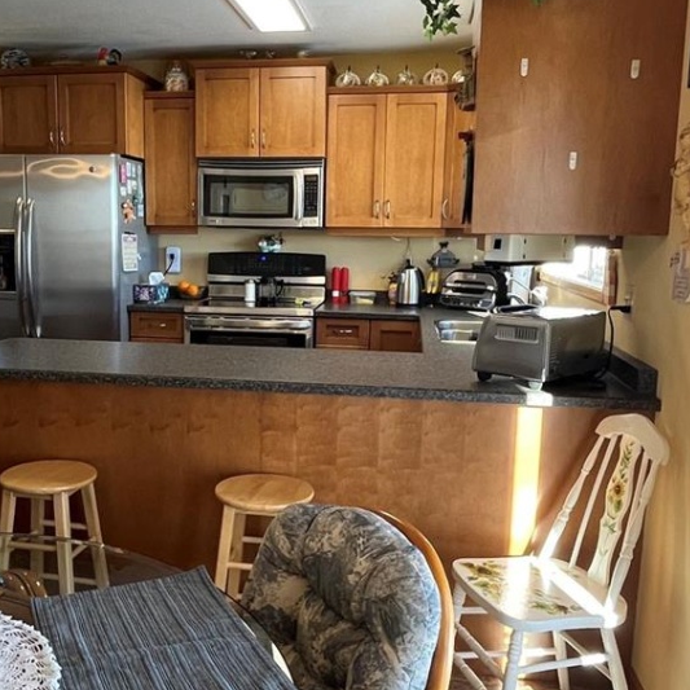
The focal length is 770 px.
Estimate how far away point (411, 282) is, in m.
4.871
